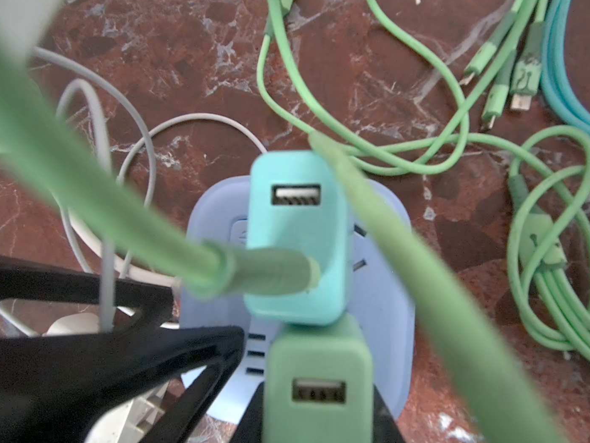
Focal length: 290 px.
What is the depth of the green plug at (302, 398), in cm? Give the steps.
Actual size ≈ 2.6 cm
Opposite edges: (263, 398), (373, 398)
Size in the image = 373 - 263 = 110 px
Depth = focal length · actual size / size in the image = 290 · 2.6 / 110 = 6.9 cm
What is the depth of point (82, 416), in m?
0.05
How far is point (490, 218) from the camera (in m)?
0.14
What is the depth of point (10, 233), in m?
0.19
